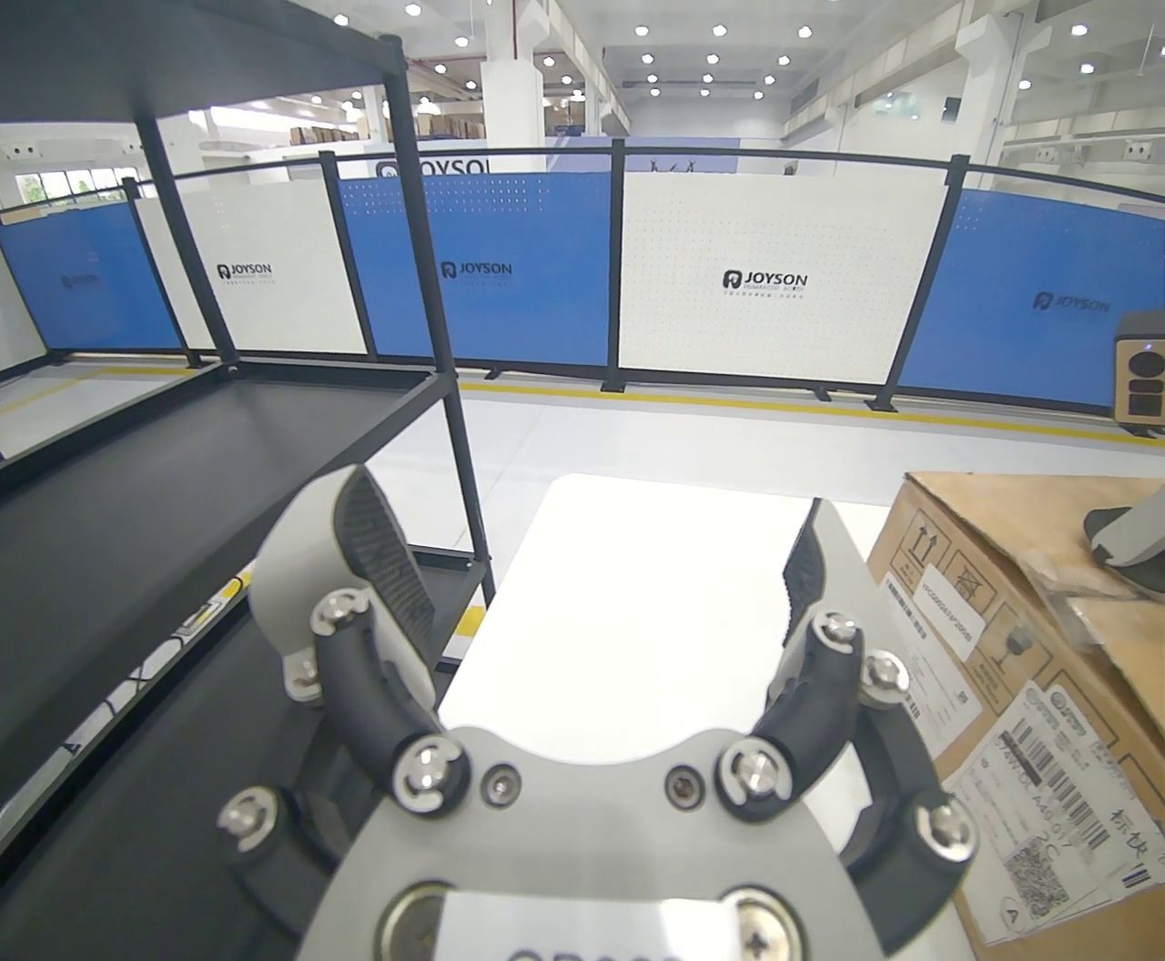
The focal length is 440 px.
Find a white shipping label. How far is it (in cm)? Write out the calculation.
Location: (944, 705)
Endpoints: (881, 582), (958, 735)
Size in pixels = sqrt((958 - 881)^2 + (735 - 582)^2) = 171 px
Actual size: about 9.9 cm
Depth = focal length * actual size / size in pixels = 440 * 9.9 / 171 = 25.5 cm
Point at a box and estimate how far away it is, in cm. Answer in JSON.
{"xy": [1033, 655], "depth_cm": 18.1}
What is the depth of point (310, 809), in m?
0.067
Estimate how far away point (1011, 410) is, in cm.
234.9
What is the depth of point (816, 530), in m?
0.109
